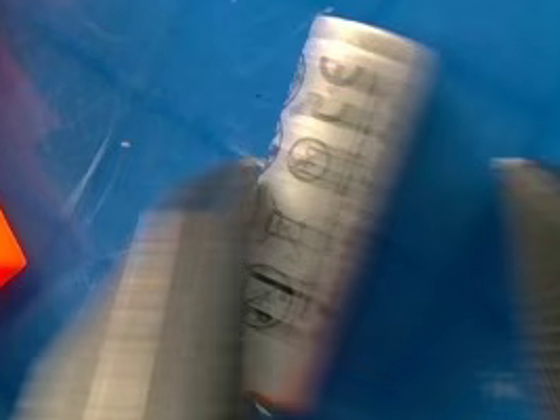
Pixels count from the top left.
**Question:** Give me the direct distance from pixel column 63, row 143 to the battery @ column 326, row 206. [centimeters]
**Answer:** 4.9cm.

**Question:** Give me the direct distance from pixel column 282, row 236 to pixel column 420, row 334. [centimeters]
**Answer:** 2.3cm.

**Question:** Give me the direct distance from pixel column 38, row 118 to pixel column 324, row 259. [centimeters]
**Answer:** 5.6cm.

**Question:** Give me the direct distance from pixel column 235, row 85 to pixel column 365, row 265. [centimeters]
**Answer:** 3.3cm.

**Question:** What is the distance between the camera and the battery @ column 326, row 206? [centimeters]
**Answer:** 10.4cm.

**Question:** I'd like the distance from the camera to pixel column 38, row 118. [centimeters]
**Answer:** 13.2cm.

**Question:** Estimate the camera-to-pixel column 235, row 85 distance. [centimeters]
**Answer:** 12.3cm.

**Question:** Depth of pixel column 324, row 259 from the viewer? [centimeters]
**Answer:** 10.5cm.

